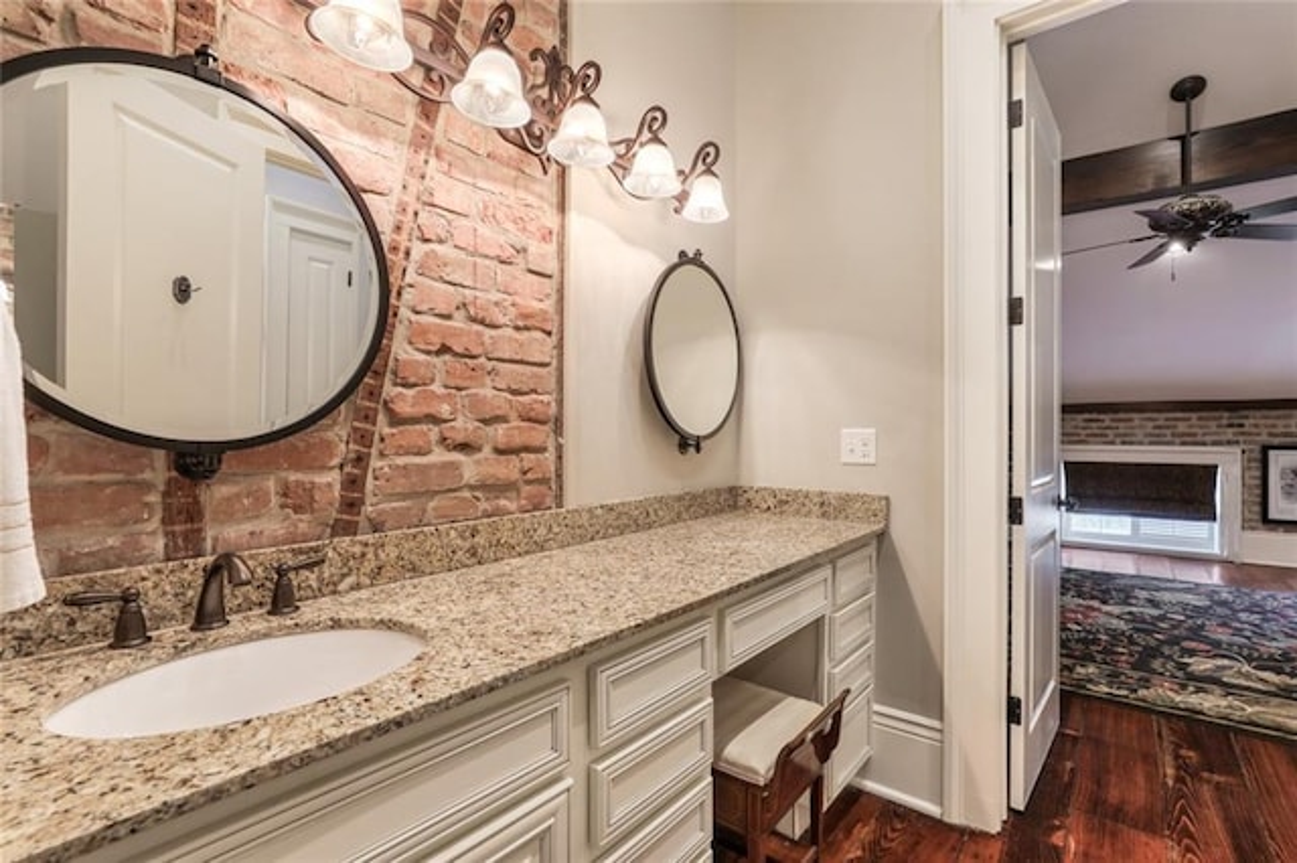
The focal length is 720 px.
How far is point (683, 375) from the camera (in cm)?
188.6
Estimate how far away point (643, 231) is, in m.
1.789
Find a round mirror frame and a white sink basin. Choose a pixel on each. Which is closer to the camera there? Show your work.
Round mirror frame: at (651, 365), depth: about 177.0 cm
White sink basin: at (236, 683), depth: about 99.7 cm
Compare the depths: 99.7 < 177.0
Answer: white sink basin
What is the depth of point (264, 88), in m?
1.133
